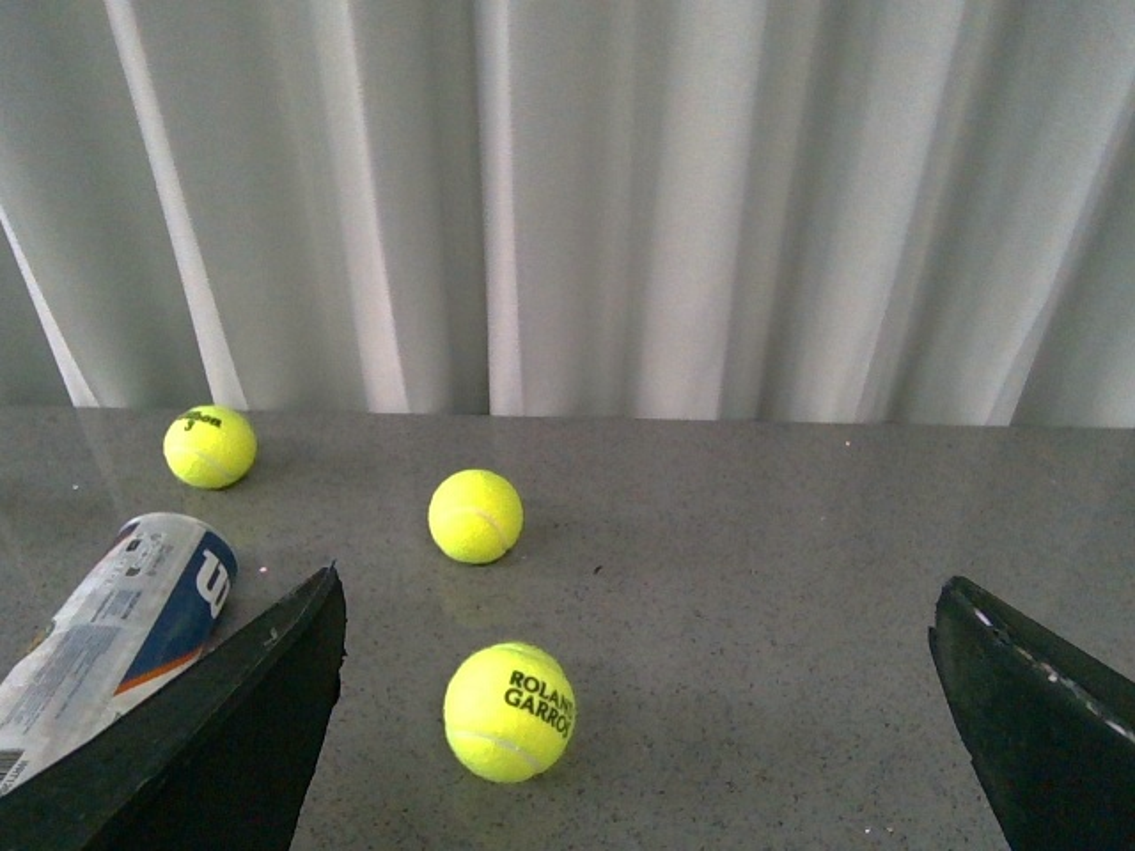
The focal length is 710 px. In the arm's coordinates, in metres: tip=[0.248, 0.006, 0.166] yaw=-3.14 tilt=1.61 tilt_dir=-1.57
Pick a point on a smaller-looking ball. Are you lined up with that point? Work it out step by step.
Smaller-looking ball: at (477, 515)
Going straight down, the gripper lands: below the image
Offset right in the image: about -0.075 m
Offset up in the image: about 0.328 m
Image right, in the arm's axes = (cos(yaw), sin(yaw)) = (cos(-3.14), sin(-3.14)) = (-1.000, -0.002)
Image up, in the arm's axes = (-sin(yaw), cos(yaw)) = (0.002, -1.000)
Move = offset right * image right + offset up * image up = -0.075 * (-1.000, -0.002) + 0.328 * (0.002, -1.000) = (0.076, -0.328) m
Target = tip + move = (0.248, 0.006) + (0.076, -0.328) = (0.324, -0.322) m
Distance to move = sqrt(0.076^2 + (-0.328)^2) = 0.337 m
Lined up (within 0.02 m)? 0.337 >= 0.02, so no
